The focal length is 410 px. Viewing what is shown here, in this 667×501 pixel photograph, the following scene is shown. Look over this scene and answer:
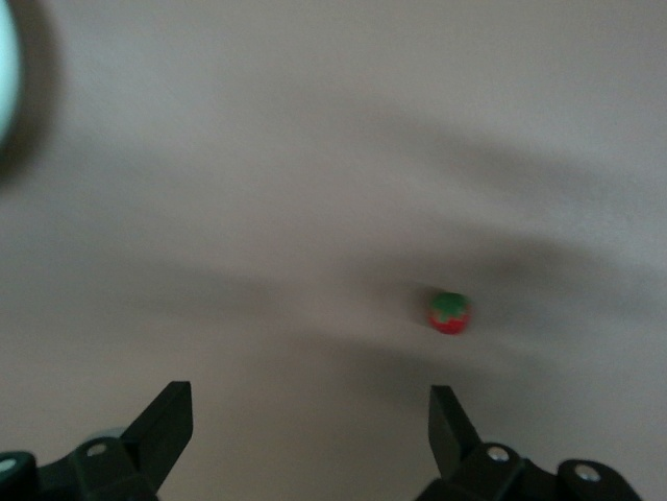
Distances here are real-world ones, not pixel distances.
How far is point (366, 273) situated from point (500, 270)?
102mm

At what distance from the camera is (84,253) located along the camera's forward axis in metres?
0.290

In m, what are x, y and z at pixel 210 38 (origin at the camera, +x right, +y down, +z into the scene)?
(-0.086, -0.146, 0.271)

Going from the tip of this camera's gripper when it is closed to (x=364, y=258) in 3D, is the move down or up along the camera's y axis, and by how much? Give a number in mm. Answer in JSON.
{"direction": "up", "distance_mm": 60}

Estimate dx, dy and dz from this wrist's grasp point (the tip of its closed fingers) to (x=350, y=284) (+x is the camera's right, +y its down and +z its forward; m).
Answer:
(0.021, -0.040, 0.138)

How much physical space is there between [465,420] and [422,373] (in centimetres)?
19.8

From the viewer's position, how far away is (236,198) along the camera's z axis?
0.946ft

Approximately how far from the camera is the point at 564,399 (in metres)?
0.325

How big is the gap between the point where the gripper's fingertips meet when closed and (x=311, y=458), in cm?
19.0

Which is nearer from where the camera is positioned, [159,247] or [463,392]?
[159,247]

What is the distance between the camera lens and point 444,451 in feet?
0.422

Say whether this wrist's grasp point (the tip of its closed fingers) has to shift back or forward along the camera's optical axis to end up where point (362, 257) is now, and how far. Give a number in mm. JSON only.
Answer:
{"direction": "forward", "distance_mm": 134}

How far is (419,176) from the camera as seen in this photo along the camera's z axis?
291 millimetres

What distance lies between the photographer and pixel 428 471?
1.081ft

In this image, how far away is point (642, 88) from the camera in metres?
0.287

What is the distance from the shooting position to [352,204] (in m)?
0.292

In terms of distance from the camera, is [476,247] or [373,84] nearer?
[373,84]

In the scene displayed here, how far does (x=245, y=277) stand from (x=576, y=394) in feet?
0.919

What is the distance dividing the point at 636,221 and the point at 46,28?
0.438m

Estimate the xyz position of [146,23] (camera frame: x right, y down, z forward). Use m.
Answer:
(-0.127, -0.154, 0.267)

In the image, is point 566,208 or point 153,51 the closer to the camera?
point 153,51

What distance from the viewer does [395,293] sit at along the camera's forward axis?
0.304 metres

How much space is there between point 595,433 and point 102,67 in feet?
1.530

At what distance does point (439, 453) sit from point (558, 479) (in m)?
0.042

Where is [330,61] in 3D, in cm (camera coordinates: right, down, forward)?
(-0.4, -13.3, 27.6)
